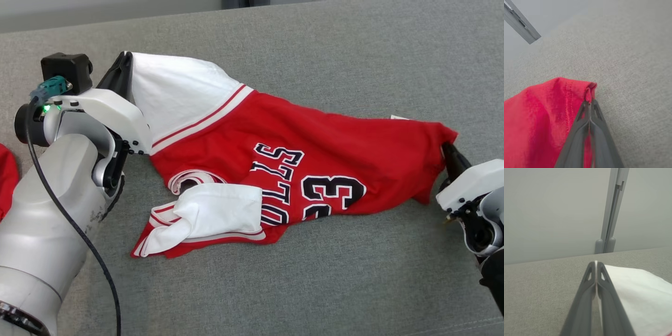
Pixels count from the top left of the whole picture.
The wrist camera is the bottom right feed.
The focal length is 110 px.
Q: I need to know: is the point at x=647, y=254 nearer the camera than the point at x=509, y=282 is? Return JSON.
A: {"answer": false}
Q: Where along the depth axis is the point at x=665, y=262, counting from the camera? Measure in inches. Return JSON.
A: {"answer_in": 11.0}
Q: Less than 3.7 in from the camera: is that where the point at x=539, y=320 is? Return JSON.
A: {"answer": false}
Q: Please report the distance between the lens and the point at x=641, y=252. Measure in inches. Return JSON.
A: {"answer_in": 12.3}
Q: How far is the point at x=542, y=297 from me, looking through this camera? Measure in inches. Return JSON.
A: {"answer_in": 7.2}
